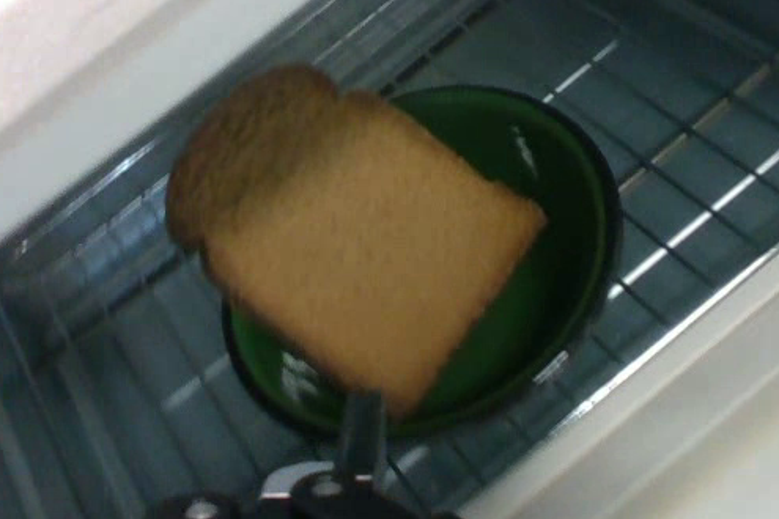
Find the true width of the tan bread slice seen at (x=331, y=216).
Around 5.2 in, I'd say.
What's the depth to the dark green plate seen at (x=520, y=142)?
Depth: 15.1 in.
